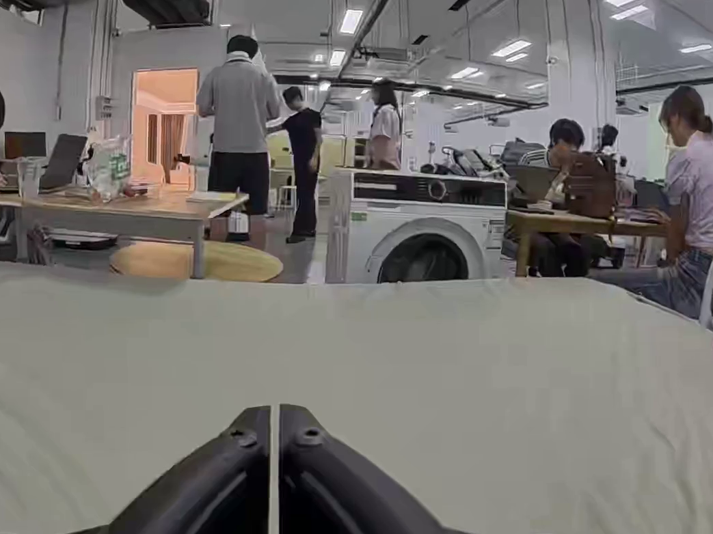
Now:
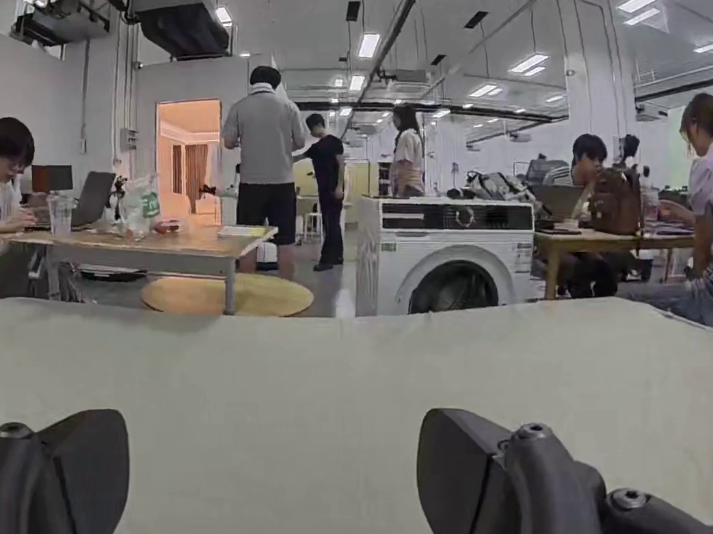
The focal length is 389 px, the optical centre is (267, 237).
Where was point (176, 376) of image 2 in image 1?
[139, 337]
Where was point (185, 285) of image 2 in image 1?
[154, 250]
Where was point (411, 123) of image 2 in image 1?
[390, 100]
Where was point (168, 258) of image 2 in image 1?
[136, 220]
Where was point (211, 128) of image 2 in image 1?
[188, 97]
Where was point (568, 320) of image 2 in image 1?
[538, 297]
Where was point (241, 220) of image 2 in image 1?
[213, 187]
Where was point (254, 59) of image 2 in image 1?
[234, 28]
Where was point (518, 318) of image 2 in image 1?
[488, 293]
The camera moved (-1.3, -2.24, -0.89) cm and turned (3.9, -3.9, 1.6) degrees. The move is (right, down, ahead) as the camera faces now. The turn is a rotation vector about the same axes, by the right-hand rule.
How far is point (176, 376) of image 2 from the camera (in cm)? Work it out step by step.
Match in image 1: (139, 337)
Lens distortion: too large to triangulate
Depth by eye ≈ 61.8 cm
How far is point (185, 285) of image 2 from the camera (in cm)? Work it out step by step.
Match in image 1: (154, 250)
Lens distortion: small
Without the rotation = (154, 250) rotated by (-3.9, 3.9, -1.6) degrees = (183, 279)
Disparity in y = 279 − 285 = -6 px, too small to triangulate
Depth by eye ≈ 184.4 cm
